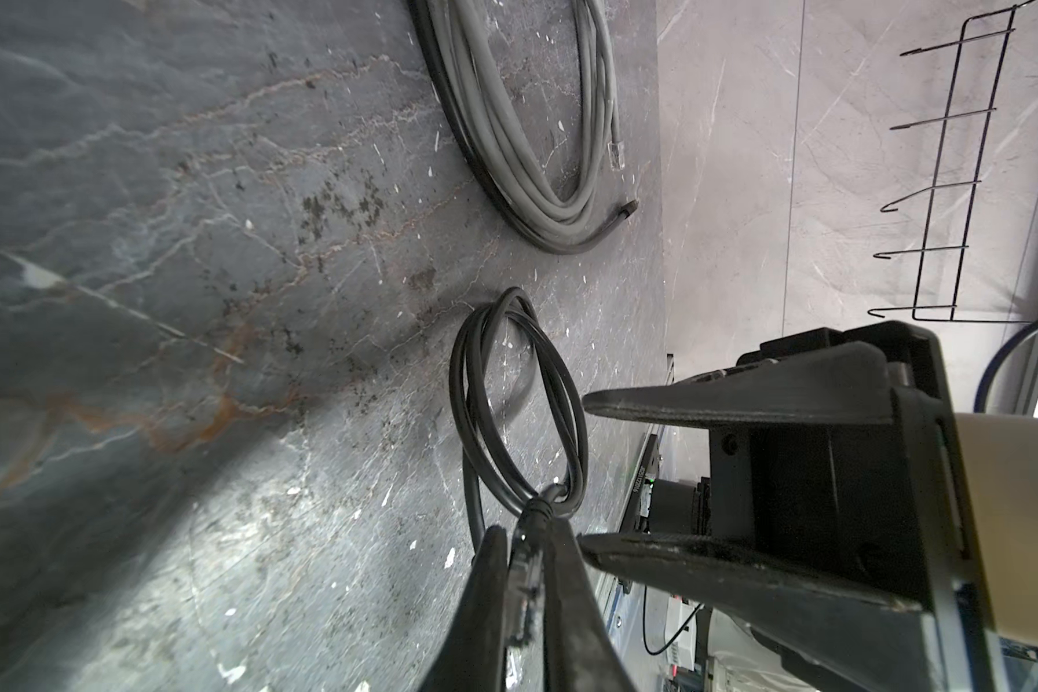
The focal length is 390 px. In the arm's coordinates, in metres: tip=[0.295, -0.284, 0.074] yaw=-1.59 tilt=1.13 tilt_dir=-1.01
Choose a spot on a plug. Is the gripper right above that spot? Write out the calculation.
Plug: at (522, 584)
Going straight down, the gripper lands at: (350, 502)
Gap right in the picture ~ -0.015 m (measured in the arm's xy plane; from this camera angle, the point appears right of the landing spot)
Gap up in the picture ~ 0.002 m
Picture right, in the arm's axes = (cos(yaw), sin(yaw)) = (cos(-1.59), sin(-1.59)) = (-0.019, -1.000)
Picture up, in the arm's axes = (-sin(yaw), cos(yaw)) = (1.000, -0.019)
Move = gap right * picture right + gap up * picture up = -0.015 * (-0.019, -1.000) + 0.002 * (1.000, -0.019) = (0.002, 0.015) m
New position = tip + move = (0.295, -0.284) + (0.002, 0.015) = (0.297, -0.269) m
Length of the move = sqrt(0.002**2 + 0.015**2) = 0.015 m
Lined up (within 0.02 m)? 0.015 < 0.02, so yes
